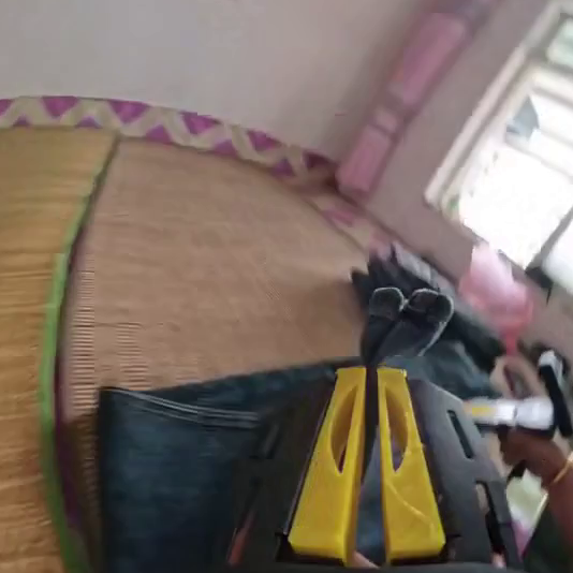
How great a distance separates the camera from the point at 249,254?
1.152 meters

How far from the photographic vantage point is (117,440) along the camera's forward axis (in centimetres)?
40.6

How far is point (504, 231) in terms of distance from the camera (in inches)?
83.38

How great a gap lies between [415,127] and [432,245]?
123.7 cm

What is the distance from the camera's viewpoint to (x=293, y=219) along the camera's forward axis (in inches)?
69.85

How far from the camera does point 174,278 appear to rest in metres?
0.852

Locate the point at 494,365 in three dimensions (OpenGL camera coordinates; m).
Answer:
(0.858, -0.300, -1.029)

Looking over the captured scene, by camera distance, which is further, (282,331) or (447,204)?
(447,204)

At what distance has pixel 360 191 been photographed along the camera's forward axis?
3.079 m

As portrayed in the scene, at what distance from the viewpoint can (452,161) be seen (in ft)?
7.894

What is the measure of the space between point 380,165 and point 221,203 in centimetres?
200.1

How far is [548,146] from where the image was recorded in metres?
1.841

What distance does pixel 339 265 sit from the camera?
4.672 ft

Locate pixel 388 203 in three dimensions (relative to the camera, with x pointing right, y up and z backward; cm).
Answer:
(95.5, 85.1, -287.3)

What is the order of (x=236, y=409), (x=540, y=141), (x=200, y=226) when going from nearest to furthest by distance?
(x=236, y=409) → (x=200, y=226) → (x=540, y=141)

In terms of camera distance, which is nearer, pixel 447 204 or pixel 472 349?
pixel 472 349

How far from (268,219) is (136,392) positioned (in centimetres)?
123.6

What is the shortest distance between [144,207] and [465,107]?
106.63 inches

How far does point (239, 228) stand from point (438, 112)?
94.28 inches

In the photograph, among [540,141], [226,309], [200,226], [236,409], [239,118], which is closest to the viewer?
[236,409]

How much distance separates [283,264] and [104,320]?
710 millimetres

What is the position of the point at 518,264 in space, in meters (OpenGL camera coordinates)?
(1.770, 0.274, -1.929)

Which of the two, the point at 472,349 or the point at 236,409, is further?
the point at 472,349
